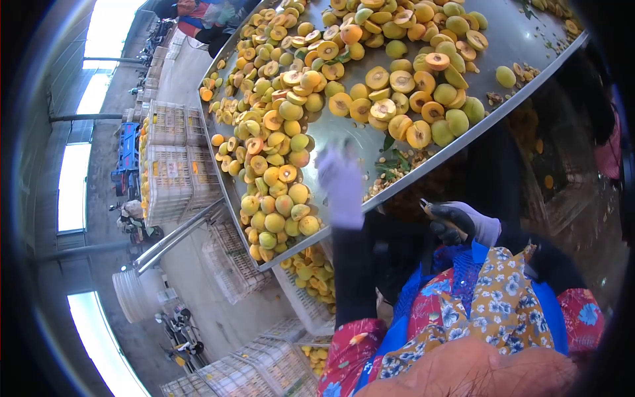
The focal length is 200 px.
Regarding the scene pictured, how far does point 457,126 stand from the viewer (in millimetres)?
348

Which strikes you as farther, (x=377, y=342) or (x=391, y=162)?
(x=391, y=162)

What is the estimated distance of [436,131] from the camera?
1.245 feet

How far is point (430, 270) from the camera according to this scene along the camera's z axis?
0.402m

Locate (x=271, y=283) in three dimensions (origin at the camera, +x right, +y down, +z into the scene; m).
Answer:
(-0.399, 0.626, 1.336)

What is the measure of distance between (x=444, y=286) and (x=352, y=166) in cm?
26.1

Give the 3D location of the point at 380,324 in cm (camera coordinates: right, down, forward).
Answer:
(9.5, 22.6, 29.9)

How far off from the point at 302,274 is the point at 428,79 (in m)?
0.889

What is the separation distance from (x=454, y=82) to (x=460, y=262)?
14.63 inches

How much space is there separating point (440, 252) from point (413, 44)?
0.550 metres

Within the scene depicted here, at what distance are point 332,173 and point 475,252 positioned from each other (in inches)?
10.86

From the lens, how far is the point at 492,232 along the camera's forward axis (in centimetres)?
28.0

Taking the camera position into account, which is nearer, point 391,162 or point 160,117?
point 391,162

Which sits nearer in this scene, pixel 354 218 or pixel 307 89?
pixel 354 218

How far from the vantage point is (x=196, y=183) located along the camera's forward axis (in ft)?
3.222

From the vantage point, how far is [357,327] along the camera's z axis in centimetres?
28.6

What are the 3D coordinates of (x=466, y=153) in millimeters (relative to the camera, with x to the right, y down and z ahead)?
(394, -122, 462)

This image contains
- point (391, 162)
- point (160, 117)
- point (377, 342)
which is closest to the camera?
point (377, 342)

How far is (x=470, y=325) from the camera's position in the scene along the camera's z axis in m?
0.119

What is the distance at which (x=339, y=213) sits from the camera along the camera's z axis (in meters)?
0.344

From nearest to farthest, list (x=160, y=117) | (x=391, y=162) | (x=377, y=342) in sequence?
(x=377, y=342) < (x=391, y=162) < (x=160, y=117)

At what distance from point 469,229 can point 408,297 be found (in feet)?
0.559

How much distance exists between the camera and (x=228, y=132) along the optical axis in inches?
33.02
